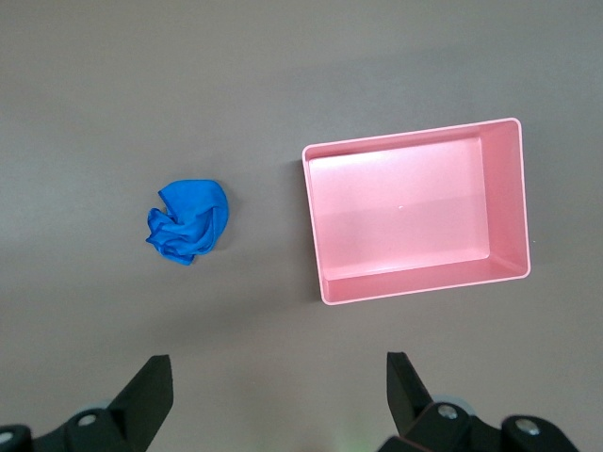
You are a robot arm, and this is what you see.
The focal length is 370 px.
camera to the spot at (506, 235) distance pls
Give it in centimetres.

58.8 centimetres.

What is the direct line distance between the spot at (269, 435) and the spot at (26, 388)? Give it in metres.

0.460 metres.

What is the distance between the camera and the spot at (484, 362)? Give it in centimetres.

66.7 centimetres.

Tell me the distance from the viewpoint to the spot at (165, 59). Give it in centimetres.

59.9 centimetres.

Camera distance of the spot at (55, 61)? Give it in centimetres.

59.9 centimetres.

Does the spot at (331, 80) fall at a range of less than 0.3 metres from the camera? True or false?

False.

